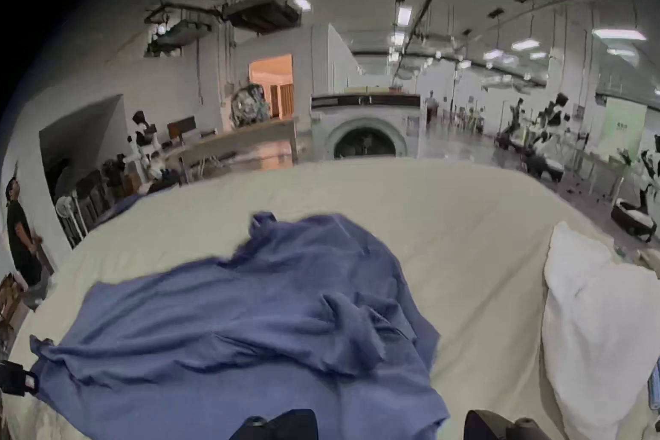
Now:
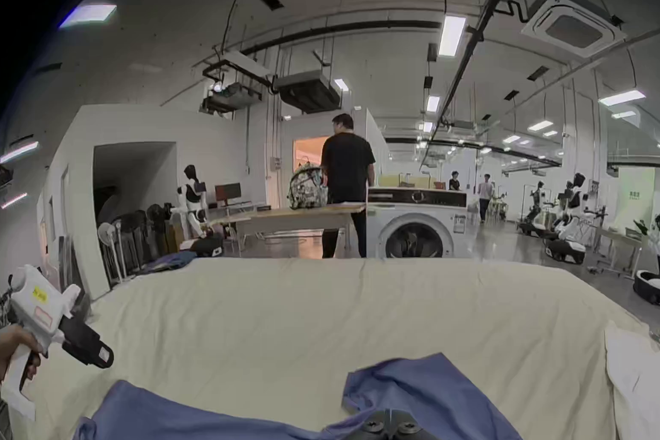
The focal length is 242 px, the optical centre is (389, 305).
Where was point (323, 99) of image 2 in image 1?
[279, 18]
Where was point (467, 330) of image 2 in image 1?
[373, 216]
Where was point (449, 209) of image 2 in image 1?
[401, 111]
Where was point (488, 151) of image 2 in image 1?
[468, 65]
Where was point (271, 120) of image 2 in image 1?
[223, 47]
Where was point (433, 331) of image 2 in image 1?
hidden
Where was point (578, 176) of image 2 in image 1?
[561, 96]
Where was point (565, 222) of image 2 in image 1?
[544, 139]
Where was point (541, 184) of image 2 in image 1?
[521, 101]
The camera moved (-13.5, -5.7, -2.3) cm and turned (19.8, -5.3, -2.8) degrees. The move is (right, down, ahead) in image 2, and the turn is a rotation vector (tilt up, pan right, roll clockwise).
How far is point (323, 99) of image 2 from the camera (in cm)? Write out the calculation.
In image 1: (279, 18)
Lens distortion: too large to triangulate
Depth by eye ~ 412.1 cm
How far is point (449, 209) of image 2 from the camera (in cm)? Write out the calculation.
In image 1: (401, 111)
Lens distortion: too large to triangulate
Depth by eye ~ 129.6 cm
